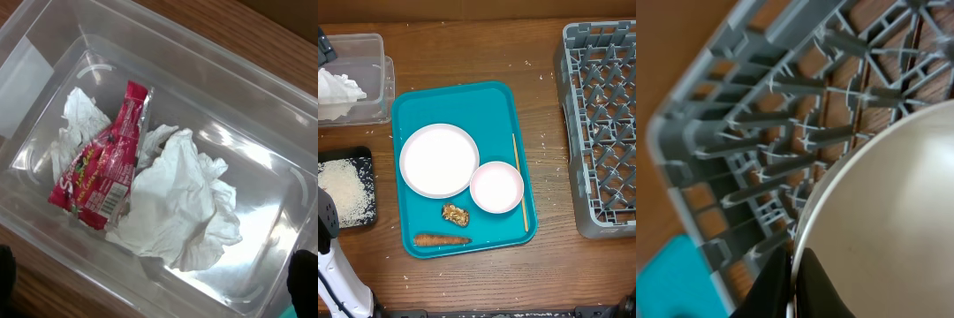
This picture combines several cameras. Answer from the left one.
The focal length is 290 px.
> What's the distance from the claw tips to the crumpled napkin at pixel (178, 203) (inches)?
6.8
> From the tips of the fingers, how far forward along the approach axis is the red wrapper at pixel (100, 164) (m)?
0.168
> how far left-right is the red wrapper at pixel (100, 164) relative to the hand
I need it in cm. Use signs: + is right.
-4.7
